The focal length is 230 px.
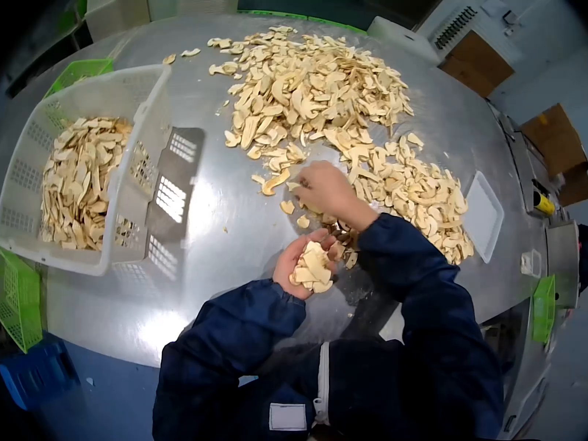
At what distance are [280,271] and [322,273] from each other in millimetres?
69

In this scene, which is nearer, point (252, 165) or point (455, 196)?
point (252, 165)

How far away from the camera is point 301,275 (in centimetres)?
35.7

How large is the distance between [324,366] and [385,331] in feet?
0.829

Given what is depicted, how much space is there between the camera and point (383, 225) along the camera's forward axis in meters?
0.335

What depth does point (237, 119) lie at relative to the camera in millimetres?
441

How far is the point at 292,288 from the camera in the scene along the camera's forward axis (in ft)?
1.170

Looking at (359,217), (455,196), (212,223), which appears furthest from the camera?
(455,196)

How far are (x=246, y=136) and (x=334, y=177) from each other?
206mm

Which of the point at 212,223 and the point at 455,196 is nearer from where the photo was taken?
the point at 212,223

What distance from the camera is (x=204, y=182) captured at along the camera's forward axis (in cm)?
41.9

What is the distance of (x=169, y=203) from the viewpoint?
39.6 cm

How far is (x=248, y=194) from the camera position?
426mm

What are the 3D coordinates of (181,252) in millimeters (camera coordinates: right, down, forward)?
(-209, 56, 382)

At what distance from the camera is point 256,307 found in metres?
0.322

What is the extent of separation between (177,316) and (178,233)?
0.158m

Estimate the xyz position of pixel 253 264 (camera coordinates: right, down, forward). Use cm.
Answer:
(-7.4, 8.0, 40.2)

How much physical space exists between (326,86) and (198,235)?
43.6 centimetres

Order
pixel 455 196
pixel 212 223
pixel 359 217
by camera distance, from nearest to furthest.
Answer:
1. pixel 359 217
2. pixel 212 223
3. pixel 455 196

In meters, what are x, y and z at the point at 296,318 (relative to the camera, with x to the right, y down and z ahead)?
(0.002, 0.154, 0.334)

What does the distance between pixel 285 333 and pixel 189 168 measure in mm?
359

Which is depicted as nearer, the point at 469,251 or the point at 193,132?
the point at 193,132

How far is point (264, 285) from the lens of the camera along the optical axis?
1.112ft
